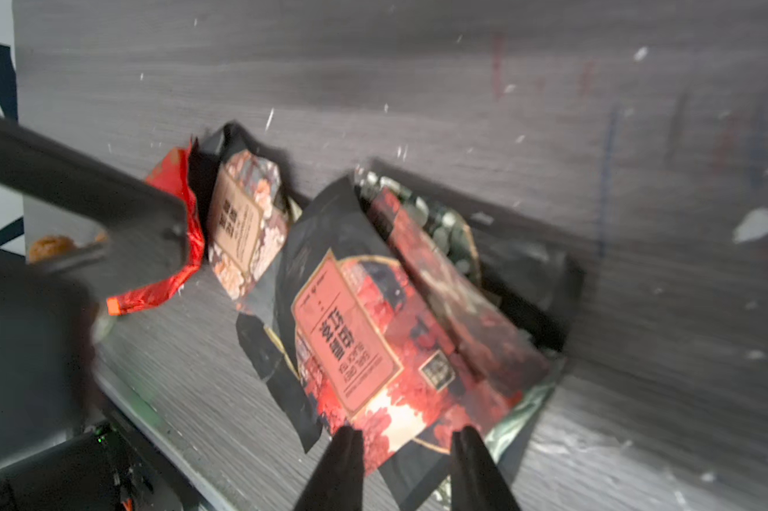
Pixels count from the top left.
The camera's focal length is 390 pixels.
Measured from the fingertips, the orange-labelled sachet seen at (347, 347) is 2 inches away.
